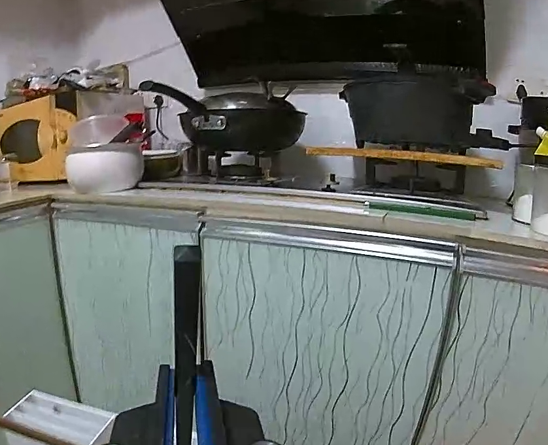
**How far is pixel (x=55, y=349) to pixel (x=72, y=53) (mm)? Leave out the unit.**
1294

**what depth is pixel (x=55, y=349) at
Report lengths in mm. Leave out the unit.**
931

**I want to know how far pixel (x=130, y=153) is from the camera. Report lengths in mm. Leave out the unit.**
858

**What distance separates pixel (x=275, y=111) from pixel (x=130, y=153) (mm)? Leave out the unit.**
344

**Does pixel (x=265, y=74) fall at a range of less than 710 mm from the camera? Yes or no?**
no

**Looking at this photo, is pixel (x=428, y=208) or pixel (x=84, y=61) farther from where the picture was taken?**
pixel (x=84, y=61)

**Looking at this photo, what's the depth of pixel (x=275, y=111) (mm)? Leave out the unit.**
908

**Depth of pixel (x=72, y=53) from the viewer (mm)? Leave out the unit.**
1517

